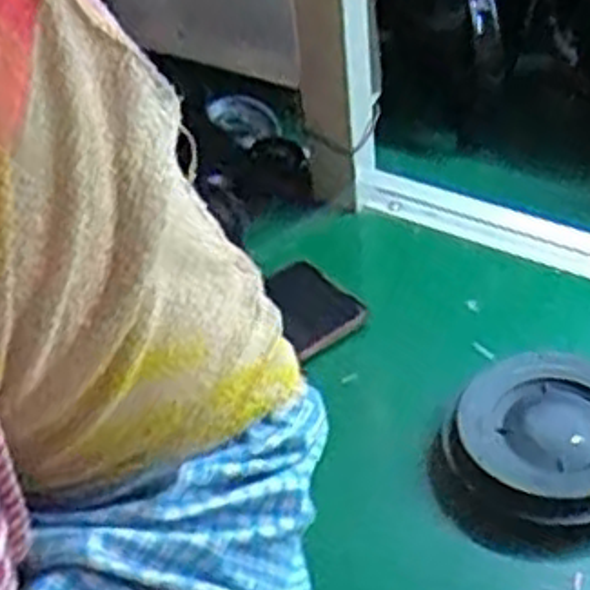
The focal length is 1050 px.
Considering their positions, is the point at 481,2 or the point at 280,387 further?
the point at 481,2

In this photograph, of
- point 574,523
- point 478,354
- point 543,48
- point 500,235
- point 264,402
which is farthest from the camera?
point 543,48

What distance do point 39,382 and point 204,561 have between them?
76mm

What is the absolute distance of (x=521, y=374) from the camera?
24.19 inches

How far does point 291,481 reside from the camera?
13.02 inches

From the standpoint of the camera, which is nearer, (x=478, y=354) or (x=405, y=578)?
(x=405, y=578)

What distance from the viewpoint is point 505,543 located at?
0.549 metres

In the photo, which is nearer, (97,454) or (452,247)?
(97,454)

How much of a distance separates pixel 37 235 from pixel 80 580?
0.327 feet

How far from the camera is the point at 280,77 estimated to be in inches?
30.08

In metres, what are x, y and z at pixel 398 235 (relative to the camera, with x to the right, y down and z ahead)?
(0.075, -0.044, 0.764)

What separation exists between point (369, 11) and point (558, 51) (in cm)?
24.2

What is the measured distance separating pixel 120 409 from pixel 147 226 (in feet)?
0.180

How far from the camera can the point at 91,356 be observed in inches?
10.78

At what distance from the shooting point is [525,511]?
0.543 m

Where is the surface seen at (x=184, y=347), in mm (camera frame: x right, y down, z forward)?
(-32, 15, 305)

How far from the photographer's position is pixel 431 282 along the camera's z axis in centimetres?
72.8

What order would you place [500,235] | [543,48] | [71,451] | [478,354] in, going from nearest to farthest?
[71,451] < [478,354] < [500,235] < [543,48]

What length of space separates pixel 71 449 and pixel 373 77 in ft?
1.595

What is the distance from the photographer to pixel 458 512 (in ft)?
1.850

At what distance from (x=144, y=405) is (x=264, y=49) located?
0.501 metres

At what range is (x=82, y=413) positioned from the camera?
0.939 ft

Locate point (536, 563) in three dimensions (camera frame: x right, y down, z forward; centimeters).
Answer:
(12.6, 14.1, 53.9)
